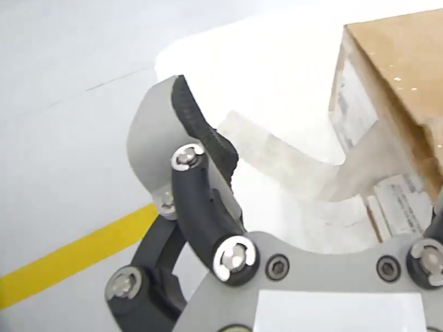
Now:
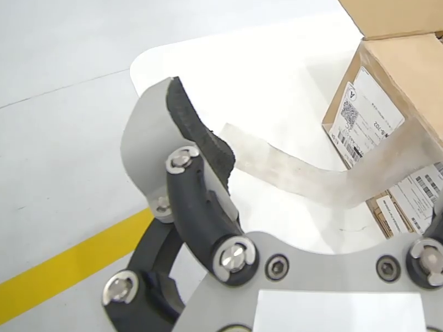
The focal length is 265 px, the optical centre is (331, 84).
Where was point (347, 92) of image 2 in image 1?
[339, 81]
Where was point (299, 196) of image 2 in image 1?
[292, 186]
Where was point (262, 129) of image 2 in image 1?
[264, 117]
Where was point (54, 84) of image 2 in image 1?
[134, 66]
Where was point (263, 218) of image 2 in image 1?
[253, 205]
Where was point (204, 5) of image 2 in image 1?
out of view
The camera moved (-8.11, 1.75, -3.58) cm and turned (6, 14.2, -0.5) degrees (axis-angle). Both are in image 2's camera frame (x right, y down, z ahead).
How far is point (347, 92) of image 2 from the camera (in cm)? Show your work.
Match in image 1: (339, 81)
Lens distortion: small
Corrected for the turn = (339, 81) rotated by (-6, -14.2, 0.5) degrees = (272, 109)
Shift in x = 272 - 347 = -75 px
Pixels from centre = 272 - 331 = -59 px
Depth = (focal length × move right - pixels from centre × move ahead) / shift = (265 × (-8.11) - (-59) × (-3.58)) / (-75) = (-2149.15 - 211.22) / (-75) = -2360.37 / (-75) = 31.5 cm
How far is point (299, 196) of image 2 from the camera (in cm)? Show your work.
Match in image 1: (292, 186)
Lens distortion: small
Corrected for the turn = (292, 186) rotated by (-6, -14.2, 0.5) degrees = (216, 228)
Shift in x = 216 - 299 = -83 px
Pixels from centre = 216 - 331 = -115 px
Depth = (focal length × move right - pixels from centre × move ahead) / shift = (265 × (-8.11) - (-115) × (-3.58)) / (-83) = (-2149.15 - 411.7) / (-83) = -2560.85 / (-83) = 30.9 cm
